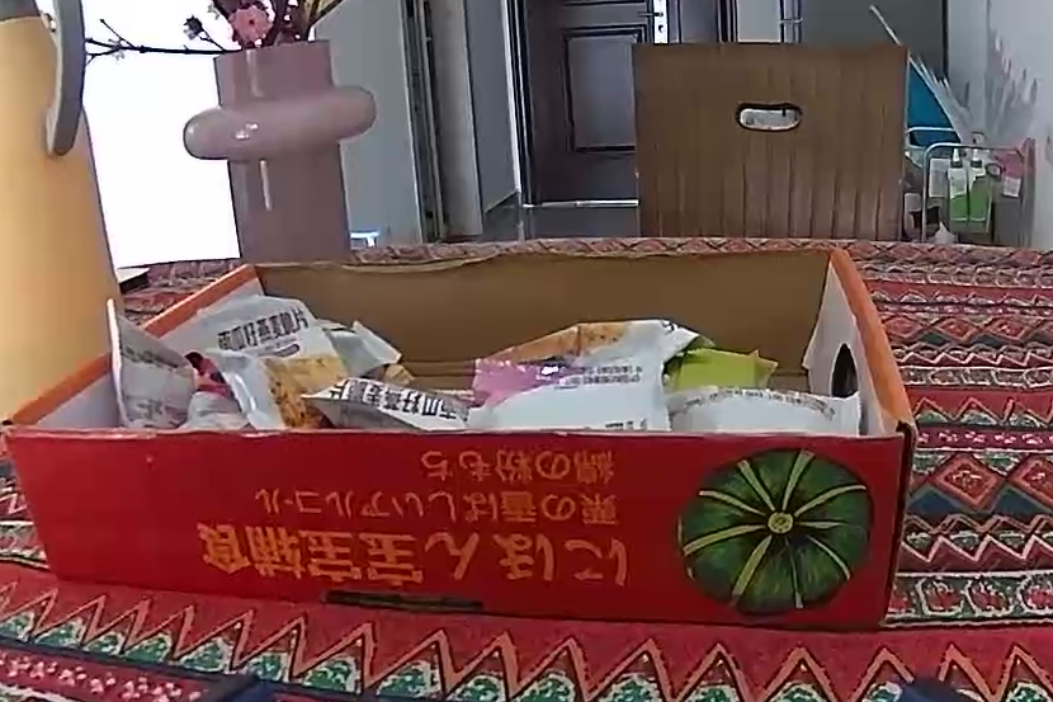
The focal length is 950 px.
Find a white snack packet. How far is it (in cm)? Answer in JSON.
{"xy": [357, 403], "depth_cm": 32.2}
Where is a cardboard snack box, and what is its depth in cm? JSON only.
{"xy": [589, 523], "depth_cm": 28.7}
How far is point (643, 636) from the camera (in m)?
0.30
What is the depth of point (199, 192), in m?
2.86
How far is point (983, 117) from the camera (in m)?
2.33
